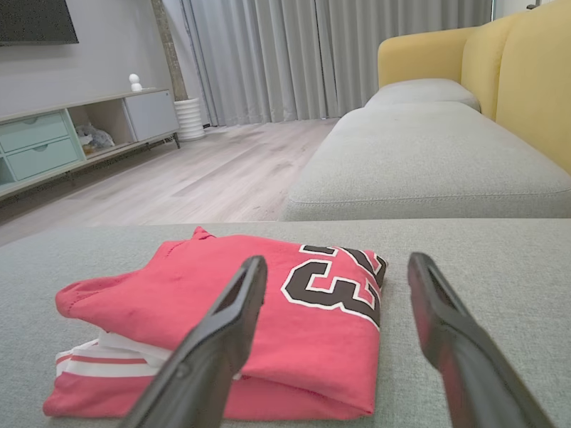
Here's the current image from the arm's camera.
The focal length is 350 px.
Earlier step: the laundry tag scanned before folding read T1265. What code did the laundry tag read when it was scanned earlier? T1265
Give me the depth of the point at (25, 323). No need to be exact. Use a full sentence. From the lens, the point at (25, 323) is about 1 foot away.
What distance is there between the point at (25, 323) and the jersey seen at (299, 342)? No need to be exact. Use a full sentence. The direct distance between the point at (25, 323) and the jersey seen at (299, 342) works out to 1 foot.
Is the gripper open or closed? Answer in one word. Open
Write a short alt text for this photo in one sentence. A gripper reaches toward a folded red garment with dark lettering on a grey sofa in a living room.
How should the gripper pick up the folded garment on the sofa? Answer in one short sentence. Pinch several layers of the fabric together and lift slowly so it stays folded.
